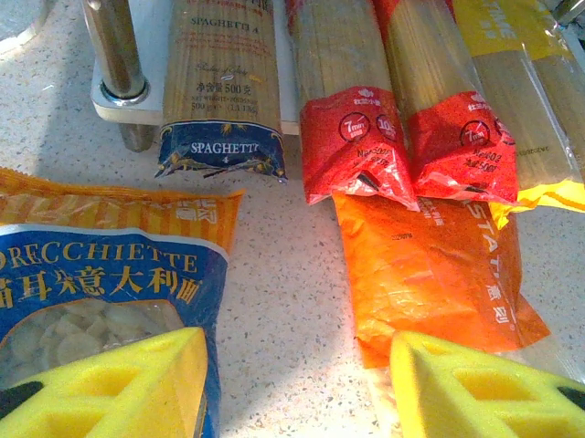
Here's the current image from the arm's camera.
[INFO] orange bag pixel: (429, 274)
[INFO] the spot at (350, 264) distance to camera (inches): 11.3
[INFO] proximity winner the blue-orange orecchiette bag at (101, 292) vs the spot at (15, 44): blue-orange orecchiette bag at (101, 292)
